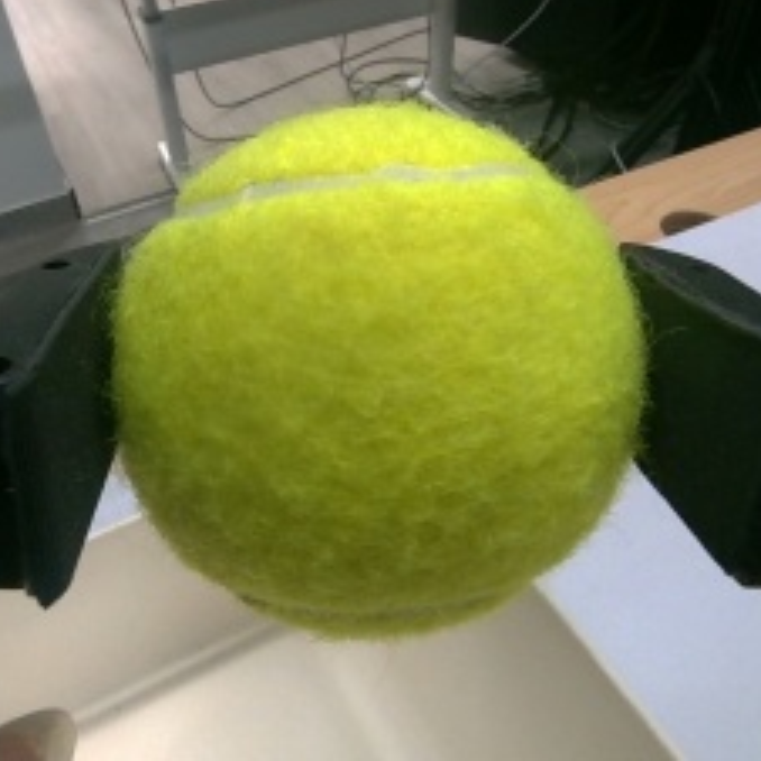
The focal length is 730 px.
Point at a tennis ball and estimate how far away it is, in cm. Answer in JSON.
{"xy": [375, 368], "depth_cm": 7.9}
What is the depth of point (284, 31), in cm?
178.5
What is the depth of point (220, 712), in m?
0.29
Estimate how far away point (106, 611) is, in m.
0.27
